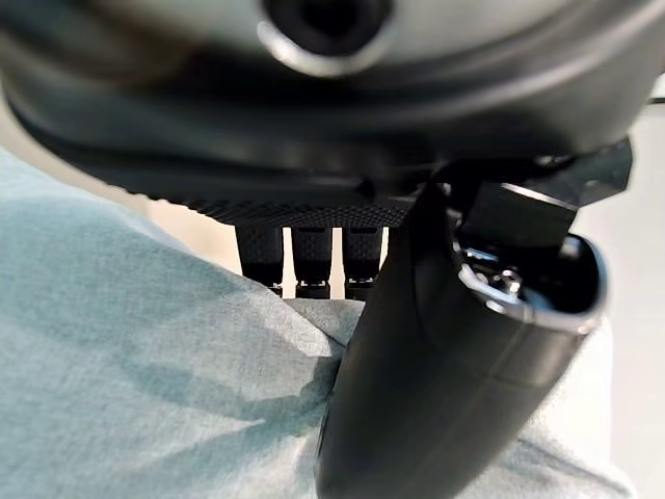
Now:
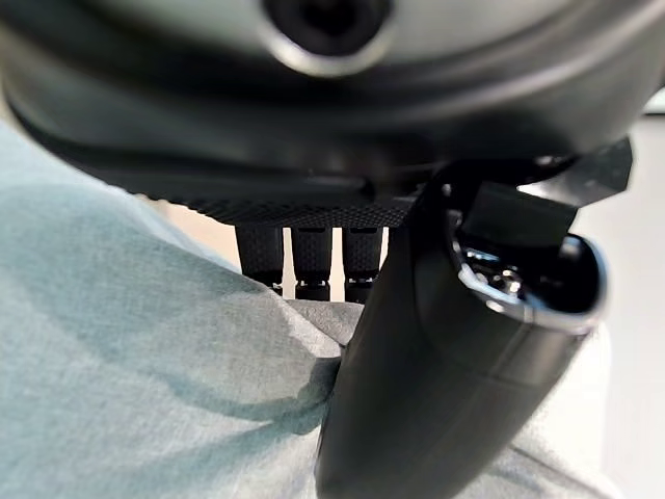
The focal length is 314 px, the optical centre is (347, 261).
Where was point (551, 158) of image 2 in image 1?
on the gripper
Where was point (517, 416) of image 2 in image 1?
on the gripper
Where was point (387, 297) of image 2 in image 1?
on the gripper
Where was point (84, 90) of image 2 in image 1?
on the gripper
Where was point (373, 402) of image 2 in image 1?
on the gripper
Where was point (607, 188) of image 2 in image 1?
on the gripper
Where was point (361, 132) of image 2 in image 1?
on the gripper
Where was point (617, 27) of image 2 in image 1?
on the gripper
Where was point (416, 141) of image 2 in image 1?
on the gripper
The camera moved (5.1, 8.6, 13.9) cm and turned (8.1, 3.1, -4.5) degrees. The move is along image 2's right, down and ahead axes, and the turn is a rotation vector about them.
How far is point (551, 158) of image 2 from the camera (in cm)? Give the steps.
Match in image 1: it moves with the camera, so can't triangulate
Estimated depth ≈ 6.3 cm
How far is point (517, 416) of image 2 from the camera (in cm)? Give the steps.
Match in image 1: it moves with the camera, so can't triangulate
Estimated depth ≈ 7.7 cm
